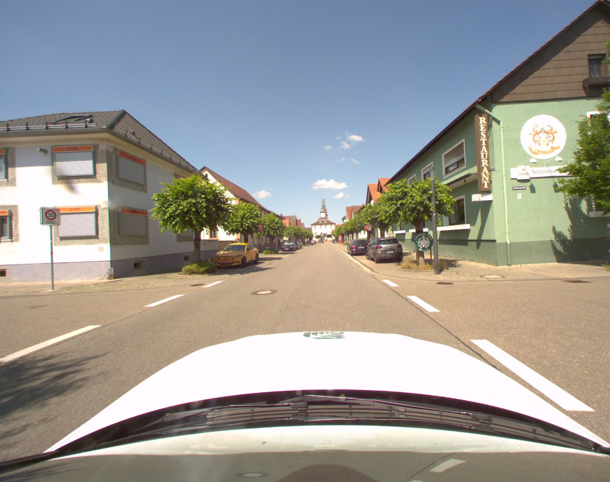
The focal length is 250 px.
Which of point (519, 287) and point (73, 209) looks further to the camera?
point (73, 209)

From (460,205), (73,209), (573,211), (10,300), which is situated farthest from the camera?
(460,205)

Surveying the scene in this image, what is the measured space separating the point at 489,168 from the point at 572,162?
12.4 feet

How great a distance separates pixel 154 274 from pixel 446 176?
1819 cm

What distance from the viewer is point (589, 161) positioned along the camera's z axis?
339 inches

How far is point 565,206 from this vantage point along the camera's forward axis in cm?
1063

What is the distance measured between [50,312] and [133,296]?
1950 mm

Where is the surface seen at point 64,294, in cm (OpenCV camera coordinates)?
(-849, 188, 962)

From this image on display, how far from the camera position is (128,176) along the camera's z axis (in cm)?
1377

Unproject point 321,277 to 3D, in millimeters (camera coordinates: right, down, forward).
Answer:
(724, 1457, 10356)

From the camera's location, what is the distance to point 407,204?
1160 centimetres

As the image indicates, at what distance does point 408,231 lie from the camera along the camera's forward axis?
76.6 feet

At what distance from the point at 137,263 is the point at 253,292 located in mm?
10630

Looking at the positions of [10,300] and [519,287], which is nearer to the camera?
[519,287]

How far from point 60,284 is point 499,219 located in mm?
19643

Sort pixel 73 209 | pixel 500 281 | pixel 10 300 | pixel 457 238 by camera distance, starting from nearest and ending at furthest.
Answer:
pixel 500 281 → pixel 10 300 → pixel 73 209 → pixel 457 238

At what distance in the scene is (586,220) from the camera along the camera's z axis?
10.6 m

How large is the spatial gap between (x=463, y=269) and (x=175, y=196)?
44.6ft

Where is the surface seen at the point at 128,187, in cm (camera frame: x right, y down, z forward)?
(-921, -277, 1386)

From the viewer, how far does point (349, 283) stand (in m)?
8.66

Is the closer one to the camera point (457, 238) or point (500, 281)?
point (500, 281)

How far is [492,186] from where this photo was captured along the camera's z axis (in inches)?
433

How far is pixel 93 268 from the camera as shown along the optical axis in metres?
12.7
